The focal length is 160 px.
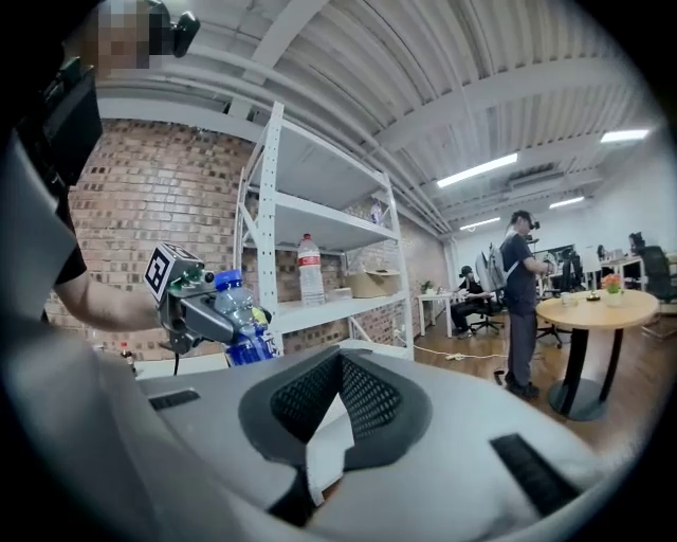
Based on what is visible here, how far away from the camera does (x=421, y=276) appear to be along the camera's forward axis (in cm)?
315.1

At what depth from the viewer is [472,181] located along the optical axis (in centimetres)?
250.4

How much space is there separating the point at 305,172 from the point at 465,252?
5626 millimetres

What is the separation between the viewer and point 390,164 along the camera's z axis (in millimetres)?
2097

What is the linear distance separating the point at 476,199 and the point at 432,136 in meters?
2.58

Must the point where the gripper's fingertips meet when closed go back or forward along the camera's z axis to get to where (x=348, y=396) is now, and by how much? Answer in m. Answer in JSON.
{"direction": "back", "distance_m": 0.018}

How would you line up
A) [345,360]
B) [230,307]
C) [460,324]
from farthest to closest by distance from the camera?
[460,324], [230,307], [345,360]

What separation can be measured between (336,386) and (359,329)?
140.3 cm

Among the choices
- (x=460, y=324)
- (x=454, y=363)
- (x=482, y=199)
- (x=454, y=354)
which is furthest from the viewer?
(x=482, y=199)

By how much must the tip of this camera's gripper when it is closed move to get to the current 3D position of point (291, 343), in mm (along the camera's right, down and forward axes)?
(-345, 508, 985)

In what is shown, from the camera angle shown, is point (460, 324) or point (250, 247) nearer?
point (250, 247)

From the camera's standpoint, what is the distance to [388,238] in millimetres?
1080

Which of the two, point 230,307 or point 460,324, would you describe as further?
point 460,324

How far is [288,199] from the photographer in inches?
20.95

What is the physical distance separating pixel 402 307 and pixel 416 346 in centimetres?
68.4

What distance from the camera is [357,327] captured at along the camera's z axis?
142.6 centimetres

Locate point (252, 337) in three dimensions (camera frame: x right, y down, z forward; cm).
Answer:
(-10.9, 8.7, 17.8)

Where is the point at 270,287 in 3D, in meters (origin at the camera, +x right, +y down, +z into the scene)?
(-0.204, 0.059, 0.450)

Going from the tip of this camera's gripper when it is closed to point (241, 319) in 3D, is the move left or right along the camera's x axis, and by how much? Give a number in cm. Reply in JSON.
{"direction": "left", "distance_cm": 11.8}

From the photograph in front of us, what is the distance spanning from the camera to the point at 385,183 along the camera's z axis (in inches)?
44.70

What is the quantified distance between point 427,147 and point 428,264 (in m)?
2.63

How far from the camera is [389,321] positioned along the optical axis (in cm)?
202.5

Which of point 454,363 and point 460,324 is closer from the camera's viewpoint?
point 454,363

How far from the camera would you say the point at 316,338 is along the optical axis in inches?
48.95

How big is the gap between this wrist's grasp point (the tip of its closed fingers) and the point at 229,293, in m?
0.17

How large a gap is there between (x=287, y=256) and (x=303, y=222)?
53.3cm

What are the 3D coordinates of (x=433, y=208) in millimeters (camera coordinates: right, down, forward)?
(2049, -1299, 3079)
